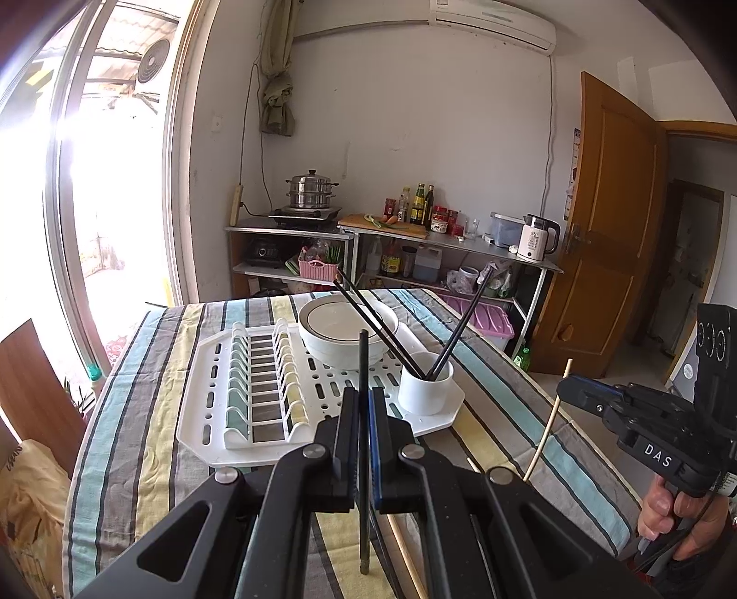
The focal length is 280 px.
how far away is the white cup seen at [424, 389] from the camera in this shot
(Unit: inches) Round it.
13in
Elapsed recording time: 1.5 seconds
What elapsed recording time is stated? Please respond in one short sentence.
The stated elapsed recording time is 1.5 seconds.
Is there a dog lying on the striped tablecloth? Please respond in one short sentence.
No, there is no dog on the striped tablecloth.
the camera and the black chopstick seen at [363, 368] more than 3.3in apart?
yes
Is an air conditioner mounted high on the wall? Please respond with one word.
Yes
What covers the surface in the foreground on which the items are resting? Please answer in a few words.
A striped tablecloth
